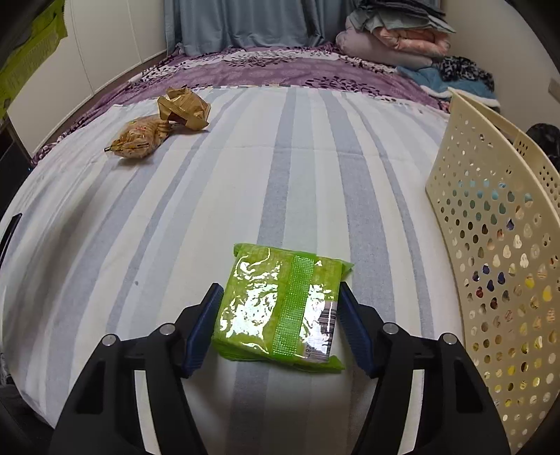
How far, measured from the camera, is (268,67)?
2.264 ft

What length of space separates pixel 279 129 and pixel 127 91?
108.9 cm

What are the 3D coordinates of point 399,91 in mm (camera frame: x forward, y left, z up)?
(597, -455, 529)

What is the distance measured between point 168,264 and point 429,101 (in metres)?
0.99

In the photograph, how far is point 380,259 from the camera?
0.448 ft

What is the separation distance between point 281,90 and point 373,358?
45.0 centimetres

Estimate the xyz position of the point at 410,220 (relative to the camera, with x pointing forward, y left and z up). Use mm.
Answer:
(155, -109, 8)

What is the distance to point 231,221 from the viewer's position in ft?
0.52

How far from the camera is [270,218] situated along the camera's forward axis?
0.521 ft

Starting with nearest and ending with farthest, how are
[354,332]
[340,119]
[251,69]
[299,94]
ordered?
[354,332] < [340,119] < [299,94] < [251,69]

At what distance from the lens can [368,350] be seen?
0.07 meters

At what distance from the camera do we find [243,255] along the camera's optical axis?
12.3 centimetres

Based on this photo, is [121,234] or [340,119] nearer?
[121,234]

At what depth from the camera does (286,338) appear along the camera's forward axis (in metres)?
0.09

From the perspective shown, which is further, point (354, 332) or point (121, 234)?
point (121, 234)

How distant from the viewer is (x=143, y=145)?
19.6cm

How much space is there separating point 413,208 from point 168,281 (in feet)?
0.67
